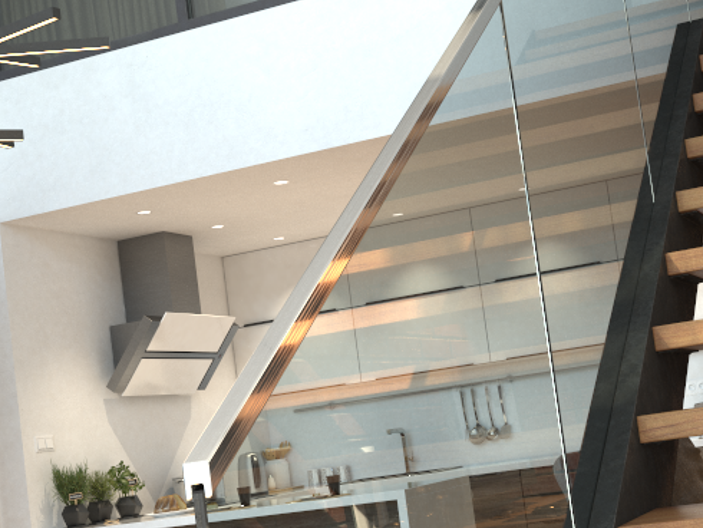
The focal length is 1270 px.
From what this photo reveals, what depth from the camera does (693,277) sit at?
113 inches

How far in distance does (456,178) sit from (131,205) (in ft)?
16.1

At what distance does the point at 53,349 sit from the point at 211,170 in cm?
143

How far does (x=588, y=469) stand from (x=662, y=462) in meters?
0.38

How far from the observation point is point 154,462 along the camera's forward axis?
733 centimetres

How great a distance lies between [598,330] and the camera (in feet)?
7.62

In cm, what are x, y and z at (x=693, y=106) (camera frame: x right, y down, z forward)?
(96, -44, 353)

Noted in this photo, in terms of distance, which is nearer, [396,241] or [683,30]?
[396,241]

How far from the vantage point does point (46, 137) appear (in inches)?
254

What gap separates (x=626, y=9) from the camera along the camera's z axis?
3090mm

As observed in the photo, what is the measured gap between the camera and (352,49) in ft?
18.9

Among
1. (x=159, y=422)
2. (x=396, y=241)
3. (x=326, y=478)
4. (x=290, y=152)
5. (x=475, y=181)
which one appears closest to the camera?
(x=326, y=478)

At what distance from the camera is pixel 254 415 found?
1140 millimetres

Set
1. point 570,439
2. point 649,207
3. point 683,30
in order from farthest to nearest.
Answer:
1. point 683,30
2. point 649,207
3. point 570,439

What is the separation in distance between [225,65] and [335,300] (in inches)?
190

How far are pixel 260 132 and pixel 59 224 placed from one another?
1418mm

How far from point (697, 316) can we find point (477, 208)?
553cm

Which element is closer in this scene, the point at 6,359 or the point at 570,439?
the point at 570,439

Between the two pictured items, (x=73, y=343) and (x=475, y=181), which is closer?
(x=475, y=181)

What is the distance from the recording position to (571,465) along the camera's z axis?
79.4 inches

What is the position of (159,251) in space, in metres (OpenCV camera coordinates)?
(-1.06, -0.06, 7.28)

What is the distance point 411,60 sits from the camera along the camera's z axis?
564 centimetres

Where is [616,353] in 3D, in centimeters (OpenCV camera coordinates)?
(51, 17, 241)
